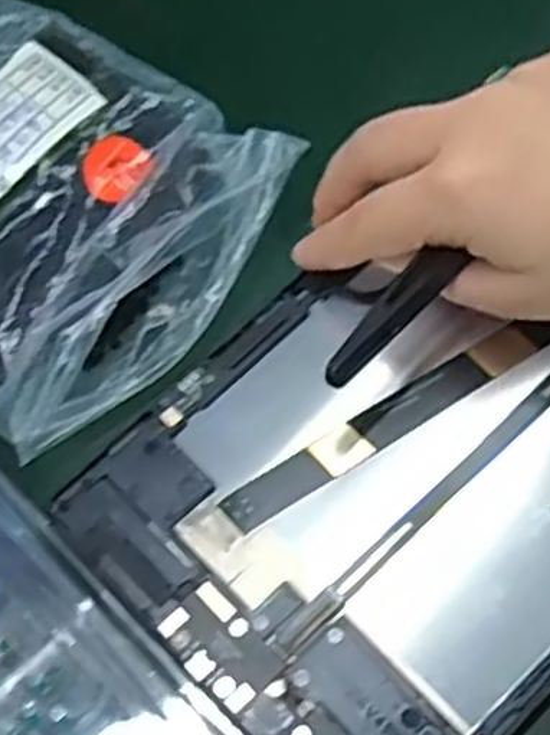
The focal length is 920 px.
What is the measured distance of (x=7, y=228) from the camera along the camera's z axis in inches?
13.66

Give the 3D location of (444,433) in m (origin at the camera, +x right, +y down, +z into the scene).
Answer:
(0.054, 0.021, 0.291)

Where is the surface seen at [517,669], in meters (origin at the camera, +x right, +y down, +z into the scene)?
(0.072, 0.089, 0.259)

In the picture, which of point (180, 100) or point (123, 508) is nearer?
point (123, 508)

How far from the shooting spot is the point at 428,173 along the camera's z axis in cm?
25.7

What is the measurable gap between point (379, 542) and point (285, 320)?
0.08 metres

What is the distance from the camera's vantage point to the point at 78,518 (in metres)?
0.29

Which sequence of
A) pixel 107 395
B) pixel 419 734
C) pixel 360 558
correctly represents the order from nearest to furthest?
pixel 419 734, pixel 360 558, pixel 107 395

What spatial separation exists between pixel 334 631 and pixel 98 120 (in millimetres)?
208

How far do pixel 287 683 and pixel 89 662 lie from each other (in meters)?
0.06

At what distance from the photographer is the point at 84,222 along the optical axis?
354 mm

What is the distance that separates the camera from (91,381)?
0.34m

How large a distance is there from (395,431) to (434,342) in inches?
1.36

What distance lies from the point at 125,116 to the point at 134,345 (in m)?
0.09

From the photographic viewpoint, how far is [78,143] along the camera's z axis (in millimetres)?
353

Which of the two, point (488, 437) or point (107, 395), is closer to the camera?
point (488, 437)

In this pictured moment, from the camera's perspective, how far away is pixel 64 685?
0.869 ft

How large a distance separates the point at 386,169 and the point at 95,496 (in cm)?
13.4

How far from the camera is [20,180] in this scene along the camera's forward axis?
34.7cm

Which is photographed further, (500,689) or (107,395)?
(107,395)

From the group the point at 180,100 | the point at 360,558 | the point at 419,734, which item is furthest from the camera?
the point at 180,100

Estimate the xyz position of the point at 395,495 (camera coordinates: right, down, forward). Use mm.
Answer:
(38, 41, 284)

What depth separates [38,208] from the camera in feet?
1.14
